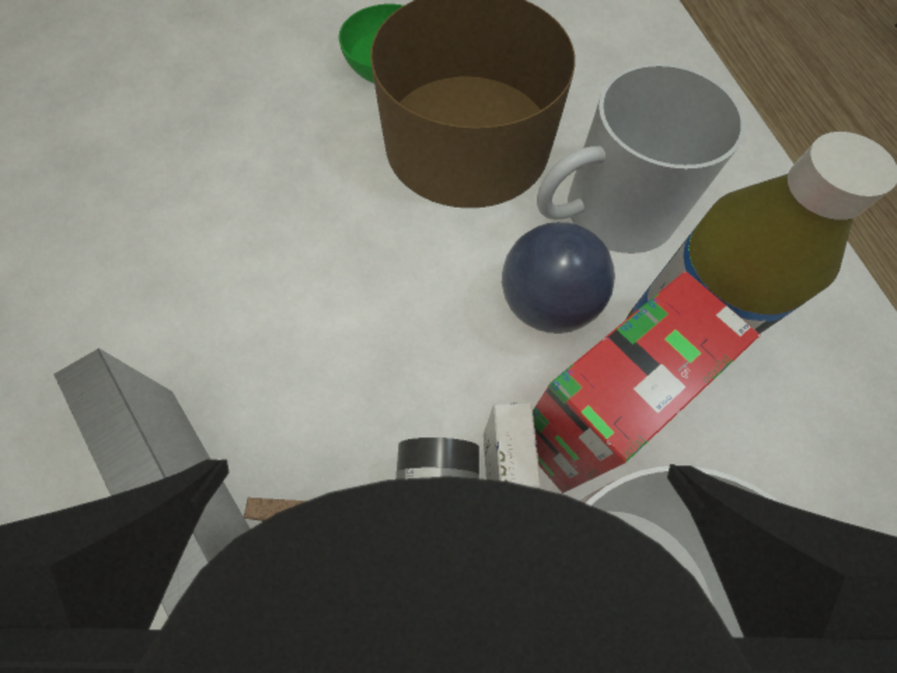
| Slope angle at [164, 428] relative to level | 90° |
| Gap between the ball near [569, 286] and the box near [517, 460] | 2.3 inches |
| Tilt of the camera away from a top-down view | 24° |
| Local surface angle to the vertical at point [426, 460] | 76° |
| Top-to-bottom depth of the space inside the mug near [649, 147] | 3.1 inches |
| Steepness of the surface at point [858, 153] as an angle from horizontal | 0° |
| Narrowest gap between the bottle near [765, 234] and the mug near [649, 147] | 1.4 inches |
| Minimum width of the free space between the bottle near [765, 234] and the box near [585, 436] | 0.4 inches |
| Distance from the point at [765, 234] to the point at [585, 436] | 4.3 inches |
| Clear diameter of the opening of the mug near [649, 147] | 3.1 inches |
